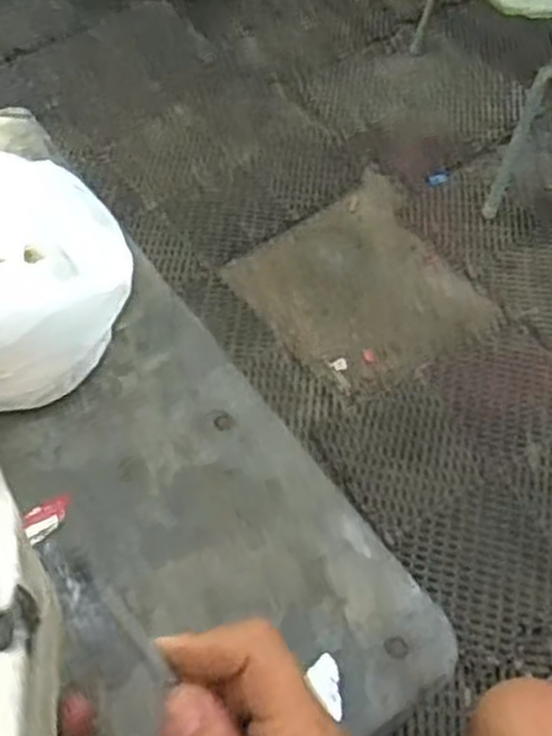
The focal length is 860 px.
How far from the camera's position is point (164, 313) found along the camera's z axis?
715mm

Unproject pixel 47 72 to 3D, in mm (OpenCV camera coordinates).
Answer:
(-497, -638, 1796)

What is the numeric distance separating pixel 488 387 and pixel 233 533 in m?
0.868

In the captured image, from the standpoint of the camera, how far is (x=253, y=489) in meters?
0.628

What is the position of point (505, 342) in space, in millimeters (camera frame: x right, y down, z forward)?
(382, -46, 1452)

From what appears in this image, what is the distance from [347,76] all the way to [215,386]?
4.583 ft

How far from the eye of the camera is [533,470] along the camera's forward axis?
1.323 meters

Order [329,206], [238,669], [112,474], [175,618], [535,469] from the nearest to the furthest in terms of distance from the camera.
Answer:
[238,669]
[175,618]
[112,474]
[535,469]
[329,206]

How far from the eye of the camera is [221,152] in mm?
1720

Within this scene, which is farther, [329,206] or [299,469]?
[329,206]

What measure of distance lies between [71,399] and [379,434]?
2.470 feet

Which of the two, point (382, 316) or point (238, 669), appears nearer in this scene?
point (238, 669)

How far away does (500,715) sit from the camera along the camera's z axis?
2.290 ft

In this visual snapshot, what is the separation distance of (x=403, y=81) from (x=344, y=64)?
0.481 ft

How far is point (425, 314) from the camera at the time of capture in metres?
1.492

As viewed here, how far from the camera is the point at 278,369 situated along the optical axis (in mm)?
1448

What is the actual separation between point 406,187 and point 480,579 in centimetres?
77.1

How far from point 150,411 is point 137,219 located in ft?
3.362

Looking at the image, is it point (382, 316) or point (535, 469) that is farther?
point (382, 316)

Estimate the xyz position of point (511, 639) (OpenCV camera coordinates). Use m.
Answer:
(0.310, 0.346, 1.218)

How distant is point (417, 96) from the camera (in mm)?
1815

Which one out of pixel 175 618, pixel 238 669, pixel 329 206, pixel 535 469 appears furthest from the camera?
pixel 329 206

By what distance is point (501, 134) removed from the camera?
67.76 inches
